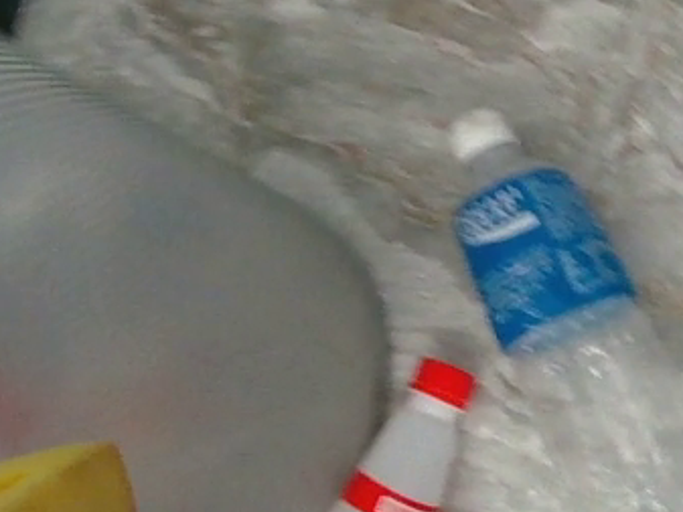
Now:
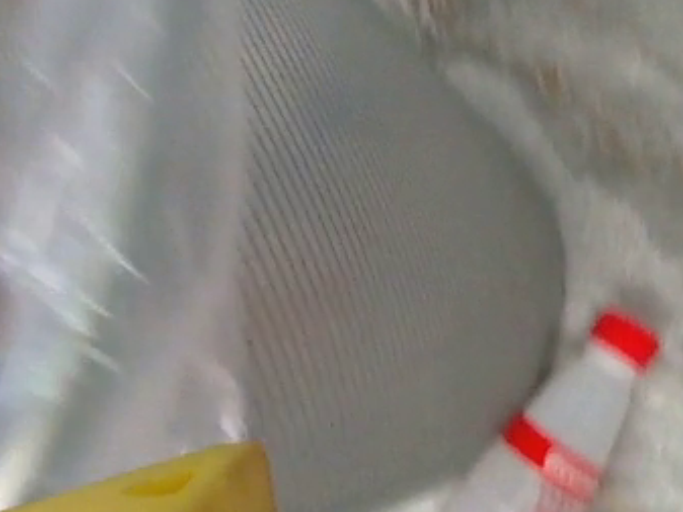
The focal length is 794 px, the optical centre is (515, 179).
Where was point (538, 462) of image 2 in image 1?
[377, 510]
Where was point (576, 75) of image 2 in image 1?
[376, 147]
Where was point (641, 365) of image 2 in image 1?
[463, 403]
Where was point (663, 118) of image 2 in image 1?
[457, 174]
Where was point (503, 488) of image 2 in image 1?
out of view
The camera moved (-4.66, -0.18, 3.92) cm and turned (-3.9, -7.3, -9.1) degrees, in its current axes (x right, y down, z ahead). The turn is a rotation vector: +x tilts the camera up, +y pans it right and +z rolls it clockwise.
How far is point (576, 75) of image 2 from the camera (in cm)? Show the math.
In image 1: (376, 147)
Lens distortion: small
With the camera's turn undone = (376, 147) rotated by (3.9, 7.3, 9.1) degrees = (489, 80)
Disparity in x = 489 - 576 = -87 px
Pixels from centre = 489 - 515 = -26 px
Depth = (focal length * move right - pixels from centre * move ahead) / disparity = (794 * (-4.66) - (-26) * 3.92) / (-87) = (-3700.04 - (-101.92)) / (-87) = -3598.12 / (-87) = 41.4 cm
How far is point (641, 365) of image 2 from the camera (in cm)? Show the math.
In image 1: (463, 403)
Lens distortion: small
With the camera's turn undone = (463, 403) rotated by (3.9, 7.3, 9.1) degrees = (534, 342)
Disparity in x = 534 - 641 = -107 px
Pixels from centre = 534 - 515 = 19 px
Depth = (focal length * move right - pixels from centre * move ahead) / disparity = (794 * (-4.66) - 19 * 3.92) / (-107) = (-3700.04 - 74.48) / (-107) = -3774.52 / (-107) = 35.3 cm
